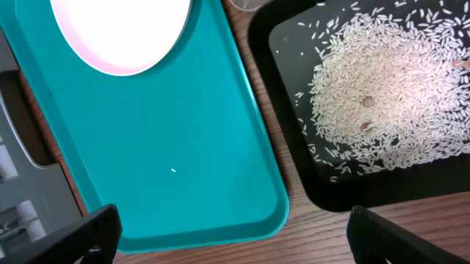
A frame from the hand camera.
Operator: Looking at the image, is the teal tray at <164, 119> situated on the gripper's left or right?
Robot: left
Operator: What vertical jog, in the end effector's frame, puts the fingertips in line with the white plate at <121, 33>? I need it in meters.
Robot: 0.060 m up
Operator: Where does the white plate at <121, 33> sit, left or right, with respect to the gripper?
Robot: left
Operator: Tell me the sideways offset of the black tray at <436, 179> relative to the end effector. I need it in meters.
Robot: 0.169 m right
Operator: Along the approach direction, how far is the teal tray at <164, 119> past the fingertips? I need it in meters.
Robot: 0.198 m
